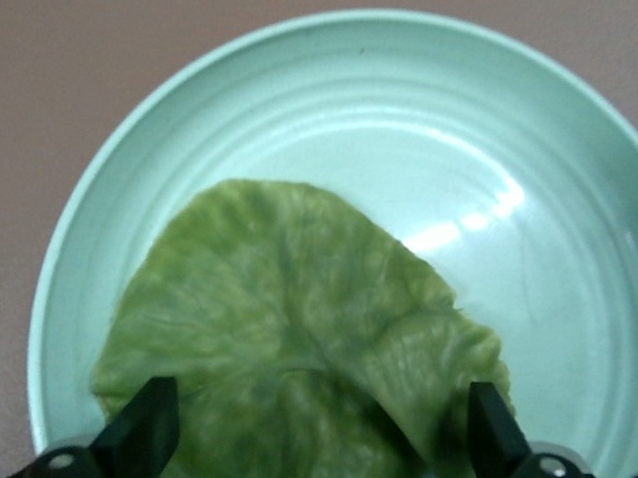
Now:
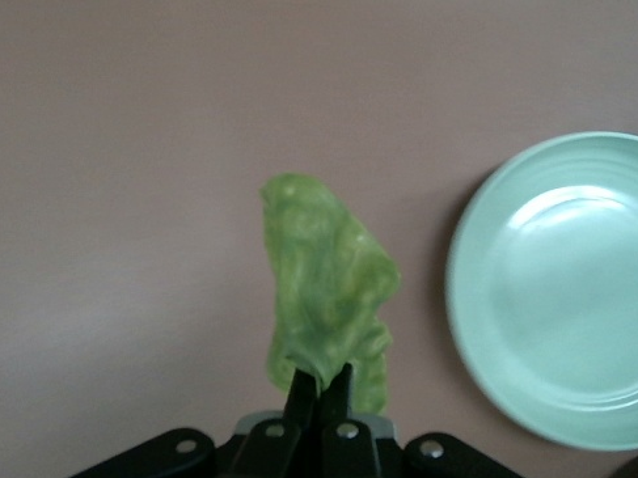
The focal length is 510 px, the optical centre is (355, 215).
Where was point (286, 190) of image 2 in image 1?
moved
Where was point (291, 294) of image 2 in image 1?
moved
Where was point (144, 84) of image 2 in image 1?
out of view
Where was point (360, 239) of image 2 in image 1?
moved
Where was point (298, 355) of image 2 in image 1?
moved
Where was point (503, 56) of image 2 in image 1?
out of view
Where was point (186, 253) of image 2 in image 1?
out of view
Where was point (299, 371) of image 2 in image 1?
on the gripper
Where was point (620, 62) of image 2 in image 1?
out of view
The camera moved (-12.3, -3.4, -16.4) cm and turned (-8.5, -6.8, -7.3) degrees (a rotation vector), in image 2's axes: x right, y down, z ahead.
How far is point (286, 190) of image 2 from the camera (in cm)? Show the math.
Match in image 1: it moved, so can't triangulate
Depth ≈ 17.2 cm
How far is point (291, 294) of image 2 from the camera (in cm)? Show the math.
Match in image 1: it moved, so can't triangulate
Depth ≈ 15.8 cm
